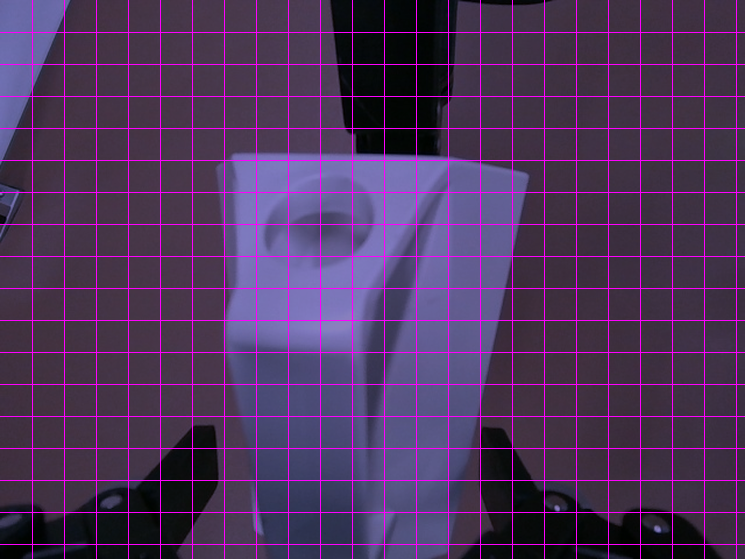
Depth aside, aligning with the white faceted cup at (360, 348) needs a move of 0.7 cm right and 5.2 cm up.
